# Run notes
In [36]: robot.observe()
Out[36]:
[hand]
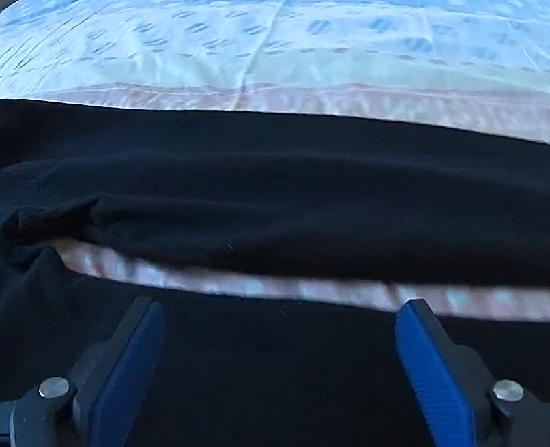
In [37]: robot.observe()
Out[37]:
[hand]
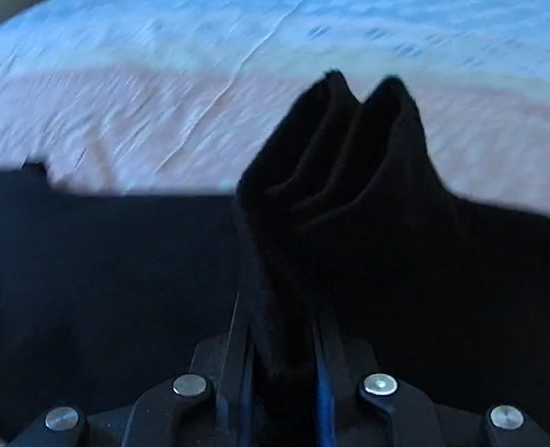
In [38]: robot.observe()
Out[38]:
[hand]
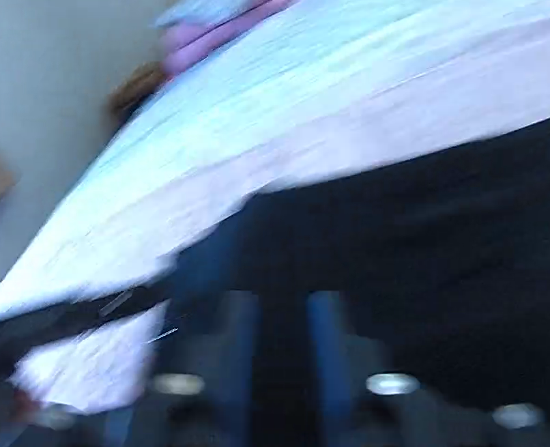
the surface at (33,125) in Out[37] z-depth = 357 mm
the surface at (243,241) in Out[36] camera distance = 212 mm
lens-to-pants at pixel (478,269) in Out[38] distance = 155 mm
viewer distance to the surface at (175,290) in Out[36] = 205 mm
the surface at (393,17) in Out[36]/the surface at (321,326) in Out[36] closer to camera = the surface at (321,326) in Out[36]
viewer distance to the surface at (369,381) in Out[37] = 78 mm
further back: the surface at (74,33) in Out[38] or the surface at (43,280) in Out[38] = the surface at (74,33) in Out[38]
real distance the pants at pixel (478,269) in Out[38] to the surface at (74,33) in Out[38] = 2436 mm
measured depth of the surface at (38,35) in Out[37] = 608 mm
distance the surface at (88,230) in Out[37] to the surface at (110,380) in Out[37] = 95 mm
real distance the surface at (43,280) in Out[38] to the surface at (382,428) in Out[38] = 628 mm
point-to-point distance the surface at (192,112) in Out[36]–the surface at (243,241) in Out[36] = 157 mm
